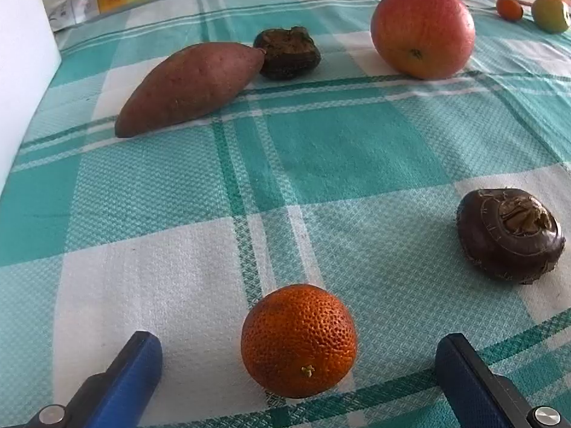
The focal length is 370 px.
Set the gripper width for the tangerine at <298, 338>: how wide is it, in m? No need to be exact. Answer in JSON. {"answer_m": 0.03}
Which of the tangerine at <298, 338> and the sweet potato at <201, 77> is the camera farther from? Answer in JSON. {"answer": "sweet potato"}
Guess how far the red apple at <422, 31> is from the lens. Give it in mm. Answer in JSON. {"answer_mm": 181}
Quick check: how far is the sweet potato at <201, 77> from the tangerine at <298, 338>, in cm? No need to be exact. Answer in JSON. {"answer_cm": 14}
